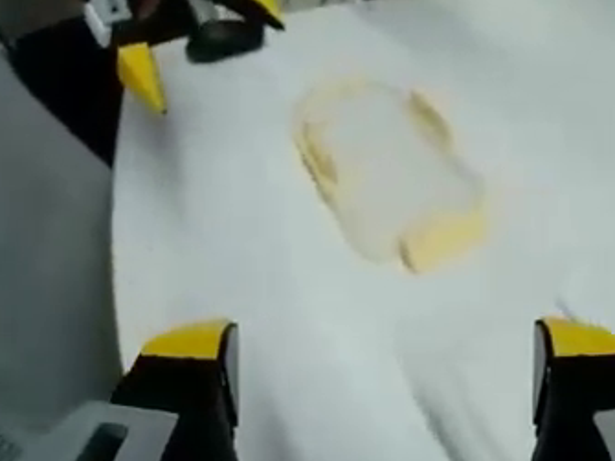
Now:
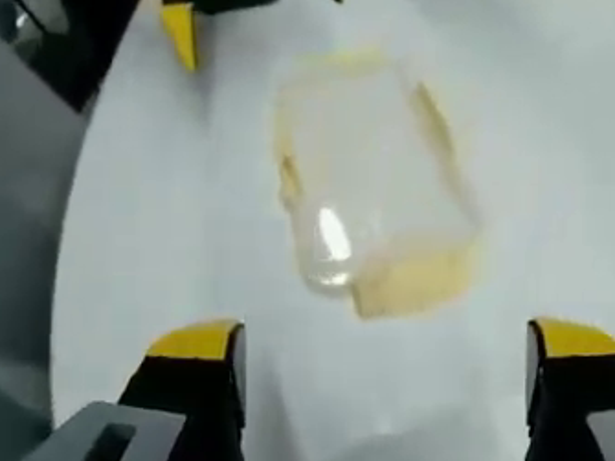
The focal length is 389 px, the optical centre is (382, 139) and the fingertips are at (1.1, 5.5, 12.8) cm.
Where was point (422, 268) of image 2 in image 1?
[447, 231]
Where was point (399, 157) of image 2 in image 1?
[408, 151]
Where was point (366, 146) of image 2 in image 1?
[379, 146]
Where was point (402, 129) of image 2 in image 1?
[404, 130]
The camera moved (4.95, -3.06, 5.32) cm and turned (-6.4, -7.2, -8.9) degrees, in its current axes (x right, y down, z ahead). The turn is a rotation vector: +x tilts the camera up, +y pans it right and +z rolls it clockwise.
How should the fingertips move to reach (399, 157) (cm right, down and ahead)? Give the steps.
In image 1: (408, 151)
Lens distortion: small
Corrected for the turn = (408, 151) rotated by (6.4, 7.2, 8.9) degrees = (459, 115)
Parallax in x = 459 − 399 = 60 px
Pixels from centre = 459 − 382 = 77 px
Depth = (focal length × move right − pixels from centre × move ahead) ÷ parallax = (389 × 4.95 − 77 × 5.32) ÷ 60 = (1925.55 − 409.64) ÷ 60 = 1515.91 ÷ 60 = 25.3 cm
Right of the camera = (x − centre x) × depth ÷ focal length = (399 − 382) × 25.3 ÷ 389 = 1.1 cm
Down from the camera = (y − centre y) × depth ÷ focal length = (157 − 139) × 25.3 ÷ 389 = 1.2 cm
Offset = (right, down, depth) − fingertips = (1.1, 1.2, 25.3) − (1.1, 5.5, 12.8) = (0.0, -4.3, 12.5) cm
Between the fingers? no
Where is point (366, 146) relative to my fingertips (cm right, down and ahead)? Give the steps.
In image 1: (379, 146)
Lens distortion: small
Corrected for the turn = (379, 146) rotated by (6.4, 7.2, 8.9) degrees = (430, 106)
Parallax in x = 430 − 366 = 64 px
Pixels from centre = 430 − 382 = 48 px
Depth = (focal length × move right − pixels from centre × move ahead) ÷ parallax = (389 × 4.95 − 48 × 5.32) ÷ 64 = (1925.55 − 255.36) ÷ 64 = 1670.19 ÷ 64 = 26.1 cm
Right of the camera = (x − centre x) × depth ÷ focal length = (366 − 382) × 26.1 ÷ 389 = -1.1 cm
Down from the camera = (y − centre y) × depth ÷ focal length = (146 − 139) × 26.1 ÷ 389 = 0.5 cm
Offset = (right, down, depth) − fingertips = (-1.1, 0.5, 26.1) − (1.1, 5.5, 12.8) = (-2.2, -5.0, 13.3) cm
Between the fingers? no
